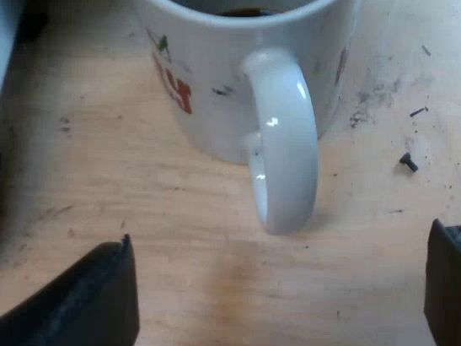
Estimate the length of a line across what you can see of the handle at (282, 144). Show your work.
True size ≈ 6.4 cm
Edge pixels: (278, 49), (286, 232)
Apparent size = sqrt((286 - 278)^2 + (232 - 49)^2) = 183 px
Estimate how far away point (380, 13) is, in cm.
27.8
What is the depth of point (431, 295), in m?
0.111
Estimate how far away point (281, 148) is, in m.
0.153
